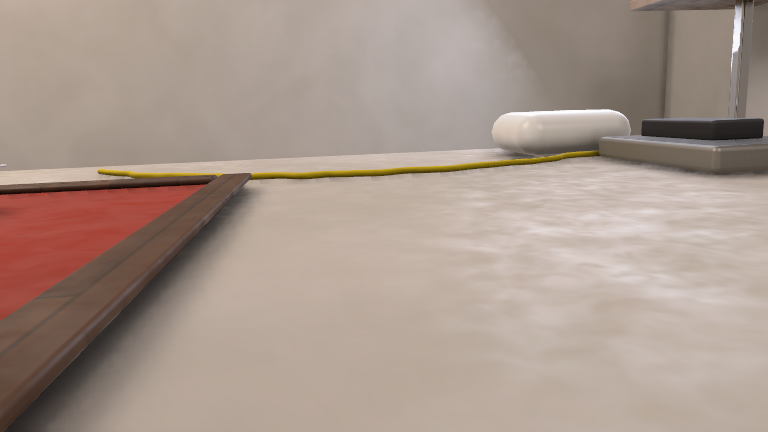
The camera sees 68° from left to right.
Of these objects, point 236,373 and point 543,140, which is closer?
point 236,373

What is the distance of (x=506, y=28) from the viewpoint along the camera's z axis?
7.173ft

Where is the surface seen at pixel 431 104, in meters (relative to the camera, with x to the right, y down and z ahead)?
(0.182, -0.428, 2.202)

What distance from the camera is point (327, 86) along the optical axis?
7.034 ft

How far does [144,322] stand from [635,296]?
0.778ft

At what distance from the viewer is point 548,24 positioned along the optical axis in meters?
2.20

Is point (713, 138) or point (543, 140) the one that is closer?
point (713, 138)

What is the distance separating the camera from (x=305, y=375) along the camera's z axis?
0.689ft

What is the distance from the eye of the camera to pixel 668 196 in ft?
1.88

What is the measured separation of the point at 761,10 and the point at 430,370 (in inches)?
82.14

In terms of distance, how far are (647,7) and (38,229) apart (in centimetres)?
176.2

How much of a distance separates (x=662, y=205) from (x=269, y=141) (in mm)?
1787

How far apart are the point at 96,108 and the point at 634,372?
2.21m

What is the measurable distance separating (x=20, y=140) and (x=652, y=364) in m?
2.33

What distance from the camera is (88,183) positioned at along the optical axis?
0.71 meters

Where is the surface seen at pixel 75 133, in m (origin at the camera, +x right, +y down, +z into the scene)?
(-1.111, -0.297, 2.067)

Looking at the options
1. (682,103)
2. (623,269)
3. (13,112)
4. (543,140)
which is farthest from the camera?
(682,103)

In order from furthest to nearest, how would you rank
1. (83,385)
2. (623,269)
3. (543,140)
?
(543,140) → (623,269) → (83,385)

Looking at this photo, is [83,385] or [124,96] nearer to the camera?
[83,385]

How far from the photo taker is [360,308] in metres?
0.28

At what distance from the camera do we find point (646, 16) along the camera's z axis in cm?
224.3

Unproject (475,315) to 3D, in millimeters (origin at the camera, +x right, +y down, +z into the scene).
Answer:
(42, 46, 264)

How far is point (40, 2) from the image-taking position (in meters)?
1.98
